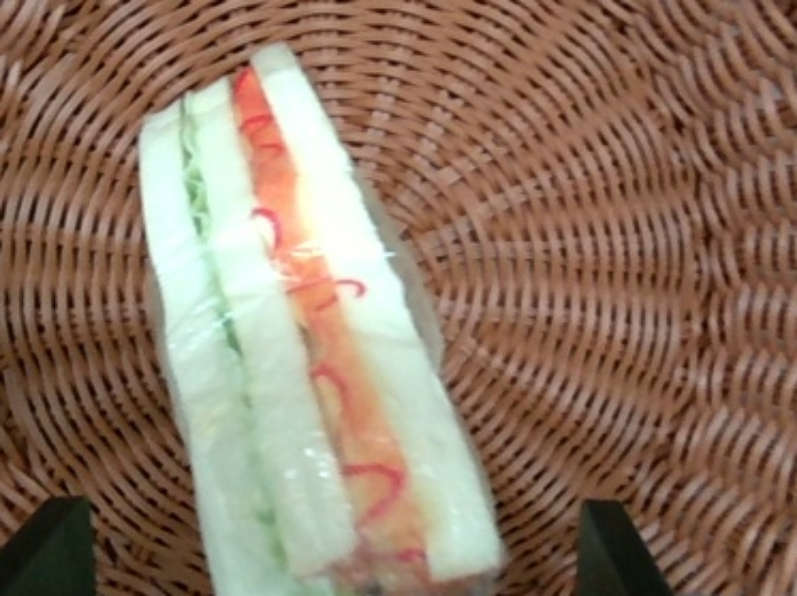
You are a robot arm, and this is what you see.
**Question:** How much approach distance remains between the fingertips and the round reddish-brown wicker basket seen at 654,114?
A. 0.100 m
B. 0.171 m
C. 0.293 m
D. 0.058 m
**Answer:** A

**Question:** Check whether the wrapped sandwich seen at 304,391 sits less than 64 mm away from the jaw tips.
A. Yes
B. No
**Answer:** A

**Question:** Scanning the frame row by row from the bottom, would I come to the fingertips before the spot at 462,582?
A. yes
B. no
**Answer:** B

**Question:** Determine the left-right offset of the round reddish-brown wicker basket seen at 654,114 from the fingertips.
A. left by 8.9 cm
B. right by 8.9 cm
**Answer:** B

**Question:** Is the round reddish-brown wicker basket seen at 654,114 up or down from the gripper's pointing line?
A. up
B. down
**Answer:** A

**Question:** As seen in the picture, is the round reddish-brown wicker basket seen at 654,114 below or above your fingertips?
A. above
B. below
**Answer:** A

